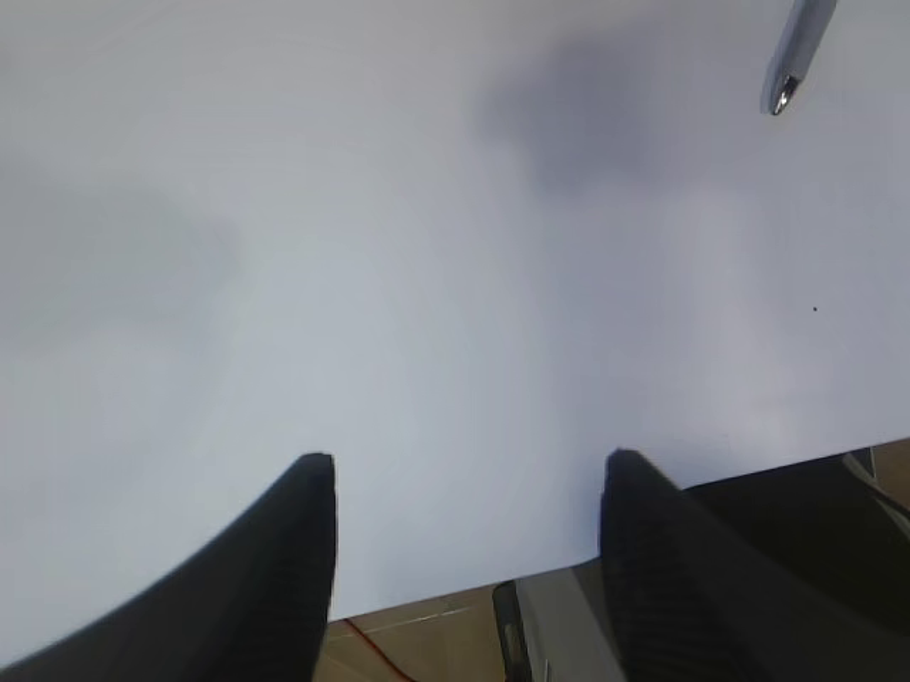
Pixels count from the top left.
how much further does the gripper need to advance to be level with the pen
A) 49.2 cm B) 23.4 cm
B

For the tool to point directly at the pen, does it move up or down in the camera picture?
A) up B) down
A

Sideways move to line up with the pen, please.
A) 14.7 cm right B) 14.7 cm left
A

